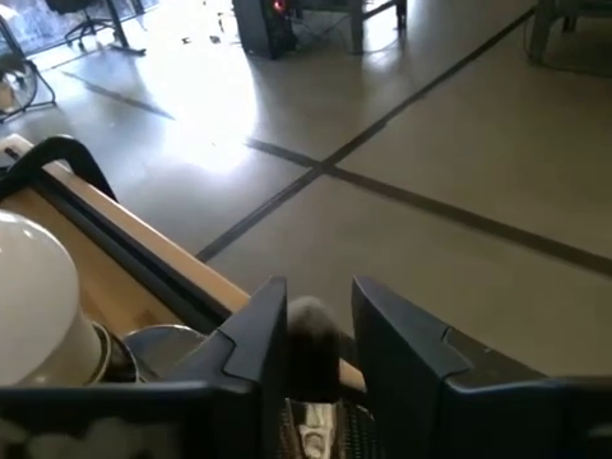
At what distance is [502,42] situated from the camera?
275.7 cm

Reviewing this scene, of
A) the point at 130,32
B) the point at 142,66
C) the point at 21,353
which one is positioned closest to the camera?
the point at 21,353

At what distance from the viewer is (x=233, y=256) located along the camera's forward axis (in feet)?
5.127

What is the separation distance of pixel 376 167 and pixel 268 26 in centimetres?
174.1

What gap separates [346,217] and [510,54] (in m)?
1.793

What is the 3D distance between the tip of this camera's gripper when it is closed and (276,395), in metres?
0.033

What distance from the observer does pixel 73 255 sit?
1.121 ft

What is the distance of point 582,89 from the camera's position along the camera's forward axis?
2146 mm

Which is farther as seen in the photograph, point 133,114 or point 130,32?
point 130,32

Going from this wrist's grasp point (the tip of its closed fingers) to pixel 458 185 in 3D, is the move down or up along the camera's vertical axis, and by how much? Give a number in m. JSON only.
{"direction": "up", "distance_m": 0.196}

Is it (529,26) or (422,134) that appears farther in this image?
(529,26)

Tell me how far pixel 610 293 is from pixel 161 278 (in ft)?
4.509

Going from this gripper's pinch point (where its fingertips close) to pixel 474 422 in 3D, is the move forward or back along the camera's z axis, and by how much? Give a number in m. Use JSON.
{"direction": "back", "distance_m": 0.056}

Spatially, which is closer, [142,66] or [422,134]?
[422,134]

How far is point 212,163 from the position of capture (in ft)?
6.891

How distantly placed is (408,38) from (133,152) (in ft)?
6.924

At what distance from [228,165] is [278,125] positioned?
0.424m

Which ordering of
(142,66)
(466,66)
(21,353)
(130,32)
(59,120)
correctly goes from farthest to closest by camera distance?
(130,32)
(142,66)
(59,120)
(466,66)
(21,353)

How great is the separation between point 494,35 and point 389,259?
226.1cm

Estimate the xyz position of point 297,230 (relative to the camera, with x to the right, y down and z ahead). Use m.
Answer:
(-0.035, 0.002, 1.626)

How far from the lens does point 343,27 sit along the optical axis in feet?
10.829

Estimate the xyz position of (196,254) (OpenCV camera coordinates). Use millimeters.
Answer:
(-427, 97, 1605)

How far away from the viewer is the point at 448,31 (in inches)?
120.88

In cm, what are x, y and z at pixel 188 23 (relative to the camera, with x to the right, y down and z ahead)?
(-114.4, -199.4, 393.3)

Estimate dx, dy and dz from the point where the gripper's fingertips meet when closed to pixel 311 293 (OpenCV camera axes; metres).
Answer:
(0.012, 0.195, 1.272)

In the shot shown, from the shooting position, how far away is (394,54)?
2.871 meters

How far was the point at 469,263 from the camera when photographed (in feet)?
4.570
